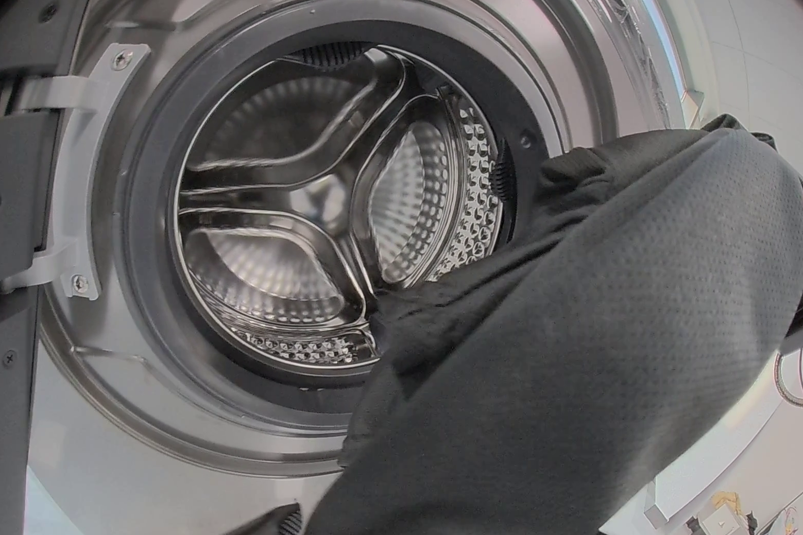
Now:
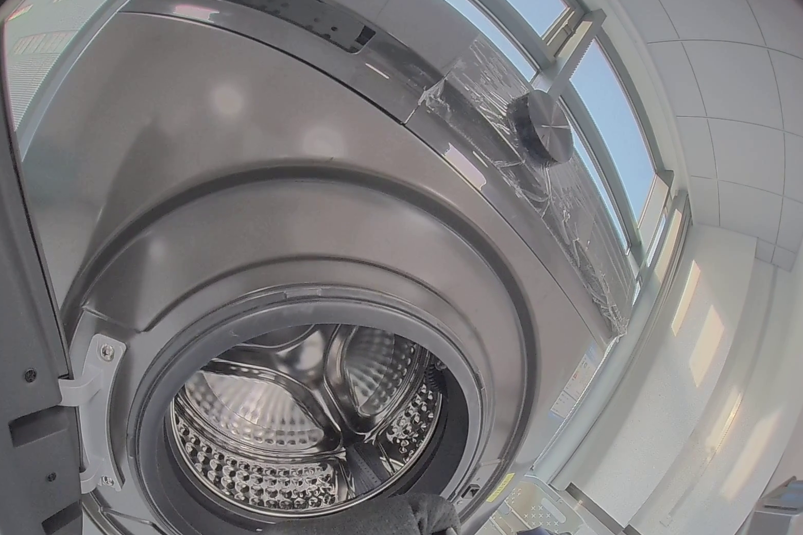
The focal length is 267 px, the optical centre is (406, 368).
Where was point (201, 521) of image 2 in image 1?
[211, 359]
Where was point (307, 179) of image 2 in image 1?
out of view
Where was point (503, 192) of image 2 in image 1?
out of view
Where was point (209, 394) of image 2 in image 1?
[214, 257]
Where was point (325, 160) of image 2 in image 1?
out of view
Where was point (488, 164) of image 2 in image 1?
out of view
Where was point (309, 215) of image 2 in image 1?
out of view
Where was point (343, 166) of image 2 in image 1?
out of view
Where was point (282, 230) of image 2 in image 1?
out of view
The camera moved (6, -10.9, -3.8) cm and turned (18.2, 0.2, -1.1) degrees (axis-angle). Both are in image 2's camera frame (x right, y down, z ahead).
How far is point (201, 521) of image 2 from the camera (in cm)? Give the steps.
Match in image 1: (211, 359)
Lens distortion: too large to triangulate
Estimated depth ≈ 20.2 cm
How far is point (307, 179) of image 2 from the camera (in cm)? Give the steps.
Match in image 1: out of view, so can't triangulate
Estimated depth ≈ 12.2 cm
